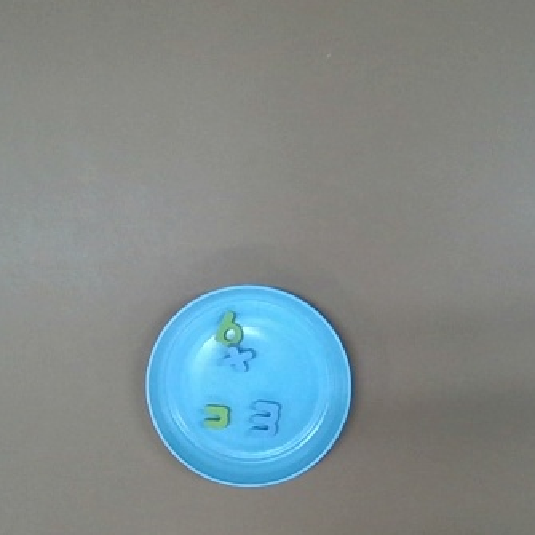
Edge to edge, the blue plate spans 198 millimeters.
